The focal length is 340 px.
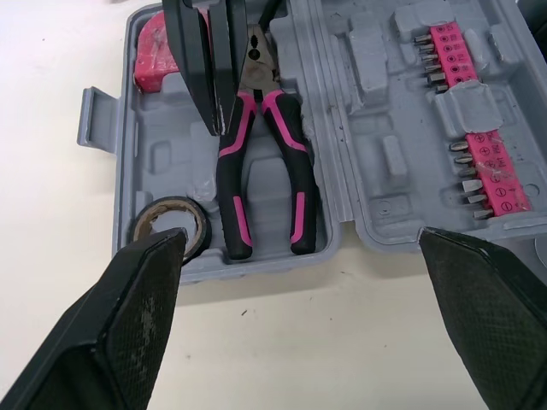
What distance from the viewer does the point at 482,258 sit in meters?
0.072

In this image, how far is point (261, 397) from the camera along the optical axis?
0.169 meters

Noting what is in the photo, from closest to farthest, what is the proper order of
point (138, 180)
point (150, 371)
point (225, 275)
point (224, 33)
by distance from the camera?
1. point (150, 371)
2. point (224, 33)
3. point (225, 275)
4. point (138, 180)

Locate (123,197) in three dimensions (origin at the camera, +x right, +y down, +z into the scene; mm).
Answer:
(-86, -4, 190)

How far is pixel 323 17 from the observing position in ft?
0.726

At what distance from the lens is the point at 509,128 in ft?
0.619

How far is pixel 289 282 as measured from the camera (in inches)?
7.21

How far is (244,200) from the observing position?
0.622ft

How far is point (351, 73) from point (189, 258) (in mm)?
146

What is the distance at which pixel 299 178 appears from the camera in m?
0.179

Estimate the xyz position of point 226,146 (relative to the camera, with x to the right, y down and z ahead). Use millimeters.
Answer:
(-28, -34, 192)

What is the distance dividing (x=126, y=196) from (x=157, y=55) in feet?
0.331

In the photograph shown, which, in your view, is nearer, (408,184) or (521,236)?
(521,236)

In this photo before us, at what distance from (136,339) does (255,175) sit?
0.138 meters

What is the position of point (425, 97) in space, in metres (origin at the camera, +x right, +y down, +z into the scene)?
(0.088, -0.064, 0.198)

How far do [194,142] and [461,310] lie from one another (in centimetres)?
17.2

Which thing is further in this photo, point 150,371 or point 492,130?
point 492,130

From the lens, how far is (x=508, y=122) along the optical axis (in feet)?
0.622

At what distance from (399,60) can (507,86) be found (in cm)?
6.4

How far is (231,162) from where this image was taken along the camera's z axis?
7.42 inches

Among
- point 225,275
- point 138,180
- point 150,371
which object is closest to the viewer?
point 150,371

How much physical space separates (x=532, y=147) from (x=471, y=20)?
0.299 ft
